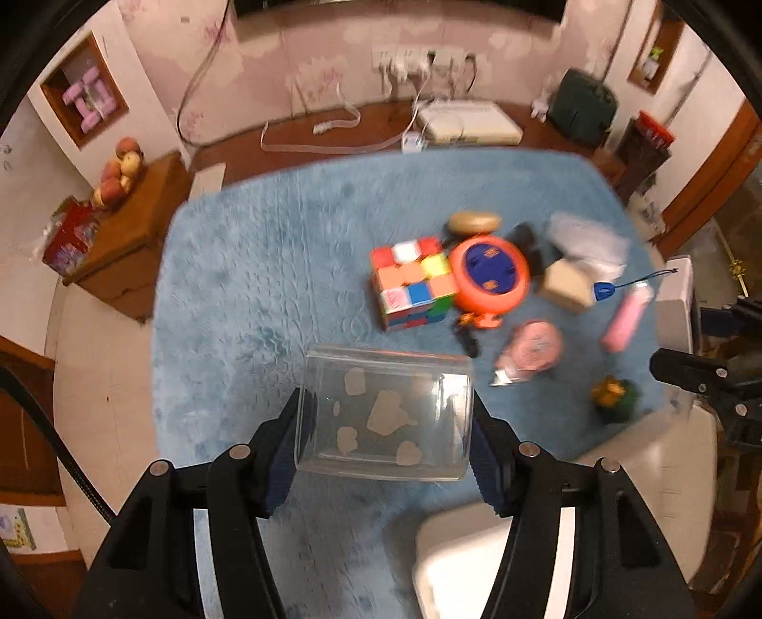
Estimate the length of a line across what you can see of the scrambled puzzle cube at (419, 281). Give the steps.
Real size ≈ 6.2 cm
Endpoints: (376, 291), (452, 275)
Apparent size = sqrt((452 - 376)^2 + (291 - 275)^2) = 78 px
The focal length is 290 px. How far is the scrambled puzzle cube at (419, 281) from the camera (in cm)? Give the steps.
Depth = focal length * real size / apparent size = 290 * 6.2 / 78 = 23.1 cm
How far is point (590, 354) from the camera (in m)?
0.254
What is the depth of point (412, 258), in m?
0.233
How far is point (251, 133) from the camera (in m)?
0.841
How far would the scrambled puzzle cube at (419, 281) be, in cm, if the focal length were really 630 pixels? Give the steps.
Depth = focal length * real size / apparent size = 630 * 6.2 / 78 = 50.1 cm
